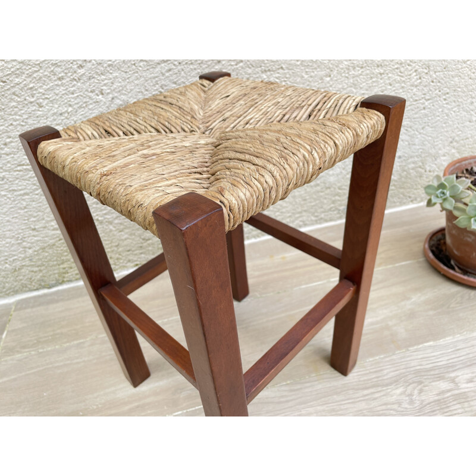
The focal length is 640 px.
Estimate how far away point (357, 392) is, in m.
0.942
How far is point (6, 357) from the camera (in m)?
1.051
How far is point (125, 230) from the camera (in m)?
1.166
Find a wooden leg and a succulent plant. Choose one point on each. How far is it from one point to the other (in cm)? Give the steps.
Wooden leg: pixel (364, 228), depth ≈ 81.3 cm
Succulent plant: pixel (447, 191), depth ≈ 101.6 cm
Gap in the image plane ≈ 18.3 cm
Depth gap = 101.6 - 81.3 = 20.3 cm
Straight-line distance = sqrt(gap in the image plane^2 + depth gap^2) = sqrt(18.3^2 + 20.3^2) = 27.3 cm
